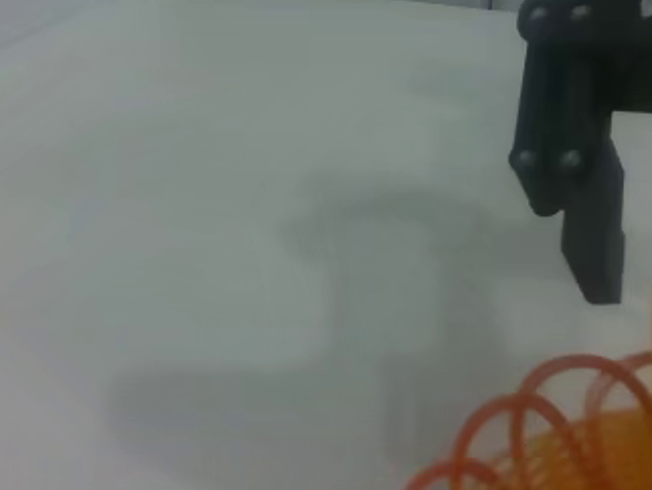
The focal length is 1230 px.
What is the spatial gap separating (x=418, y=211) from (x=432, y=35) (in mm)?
288

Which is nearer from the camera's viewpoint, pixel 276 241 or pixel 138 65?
pixel 276 241

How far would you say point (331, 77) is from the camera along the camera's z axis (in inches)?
28.92

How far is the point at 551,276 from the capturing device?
513mm

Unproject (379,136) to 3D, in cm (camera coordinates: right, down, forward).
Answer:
(2.8, -5.7, 64.6)

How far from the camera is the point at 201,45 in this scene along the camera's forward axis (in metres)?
0.787

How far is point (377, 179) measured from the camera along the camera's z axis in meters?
0.596

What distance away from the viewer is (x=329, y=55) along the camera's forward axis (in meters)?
0.772

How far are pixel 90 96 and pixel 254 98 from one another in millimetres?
94

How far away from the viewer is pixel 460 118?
67.6 cm

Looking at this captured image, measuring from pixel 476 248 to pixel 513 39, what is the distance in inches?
12.54

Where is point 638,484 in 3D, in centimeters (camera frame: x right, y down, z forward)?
(8.5, 6.5, 35.2)

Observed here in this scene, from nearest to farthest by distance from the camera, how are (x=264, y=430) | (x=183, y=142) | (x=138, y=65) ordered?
(x=264, y=430) → (x=183, y=142) → (x=138, y=65)

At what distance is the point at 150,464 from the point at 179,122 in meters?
0.305

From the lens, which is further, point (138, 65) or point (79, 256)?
point (138, 65)

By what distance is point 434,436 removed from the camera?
1.332ft

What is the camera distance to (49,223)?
53.7 cm

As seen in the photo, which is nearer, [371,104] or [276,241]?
[276,241]

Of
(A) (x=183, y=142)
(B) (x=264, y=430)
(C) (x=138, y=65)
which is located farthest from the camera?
(C) (x=138, y=65)

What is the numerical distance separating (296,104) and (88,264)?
21.9 cm

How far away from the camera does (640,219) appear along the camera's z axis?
0.566 metres

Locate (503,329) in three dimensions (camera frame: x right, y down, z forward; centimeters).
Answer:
(6.6, 3.1, 47.2)

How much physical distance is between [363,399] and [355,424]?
0.051 feet
